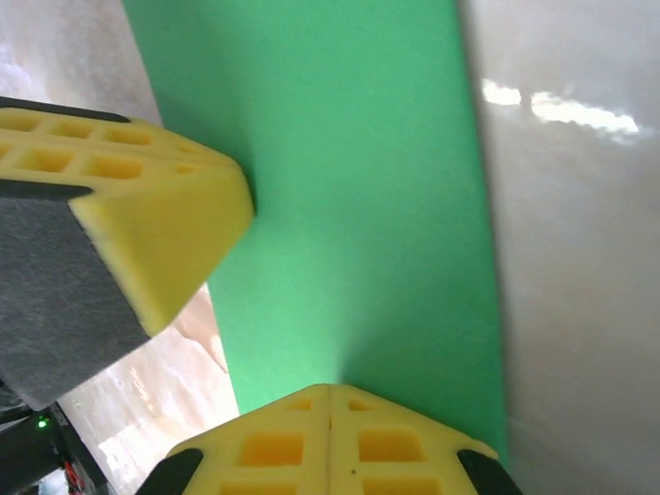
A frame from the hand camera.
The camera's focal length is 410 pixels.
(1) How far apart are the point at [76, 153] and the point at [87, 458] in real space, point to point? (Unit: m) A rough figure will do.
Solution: 0.41
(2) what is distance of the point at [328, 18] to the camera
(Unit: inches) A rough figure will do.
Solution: 3
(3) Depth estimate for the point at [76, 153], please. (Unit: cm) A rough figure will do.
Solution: 8
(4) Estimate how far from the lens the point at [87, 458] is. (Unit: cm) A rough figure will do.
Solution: 38
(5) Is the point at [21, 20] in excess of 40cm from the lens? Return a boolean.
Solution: false
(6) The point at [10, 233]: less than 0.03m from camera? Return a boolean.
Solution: false
